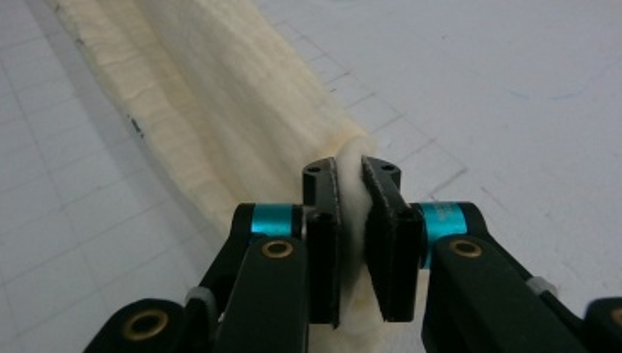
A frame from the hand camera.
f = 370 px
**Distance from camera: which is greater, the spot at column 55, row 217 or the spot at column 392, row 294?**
spot at column 55, row 217

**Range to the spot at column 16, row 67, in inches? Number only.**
7.2

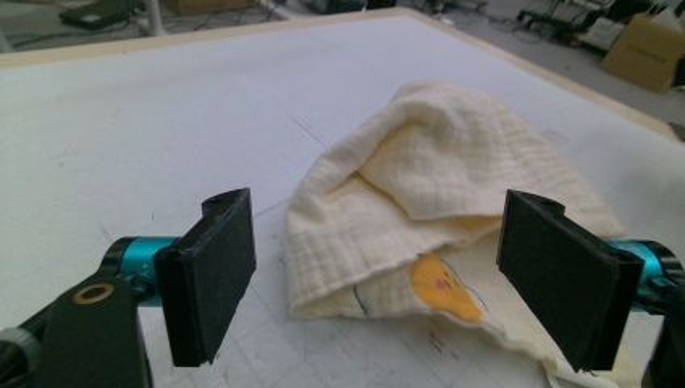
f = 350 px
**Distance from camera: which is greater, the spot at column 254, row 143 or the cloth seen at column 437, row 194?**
spot at column 254, row 143

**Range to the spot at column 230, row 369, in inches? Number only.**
5.6

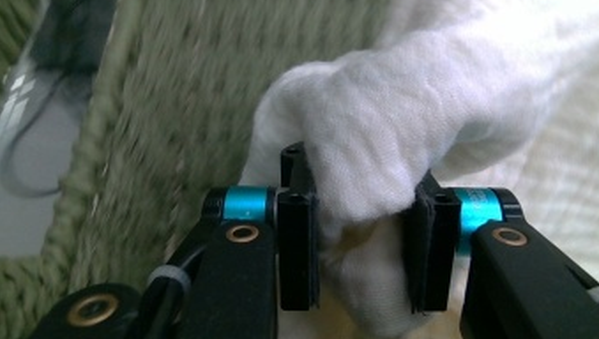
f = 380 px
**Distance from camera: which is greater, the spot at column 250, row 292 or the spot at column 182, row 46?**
spot at column 182, row 46

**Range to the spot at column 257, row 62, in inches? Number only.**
7.1

